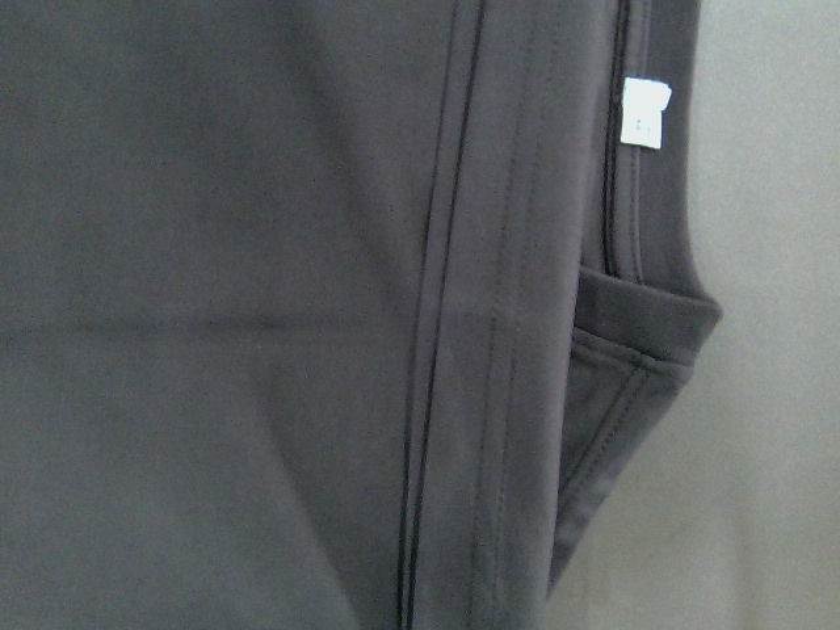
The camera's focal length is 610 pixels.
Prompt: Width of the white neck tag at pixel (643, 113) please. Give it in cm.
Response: ~1.2 centimetres

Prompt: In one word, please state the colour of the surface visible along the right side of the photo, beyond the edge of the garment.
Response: Beige

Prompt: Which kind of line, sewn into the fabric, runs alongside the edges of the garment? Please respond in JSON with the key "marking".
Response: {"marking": "stitching"}

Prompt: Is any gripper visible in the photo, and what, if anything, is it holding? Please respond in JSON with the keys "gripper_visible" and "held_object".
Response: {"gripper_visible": false, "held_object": null}

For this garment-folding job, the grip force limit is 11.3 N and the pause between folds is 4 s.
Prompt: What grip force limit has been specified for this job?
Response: 11.3 N

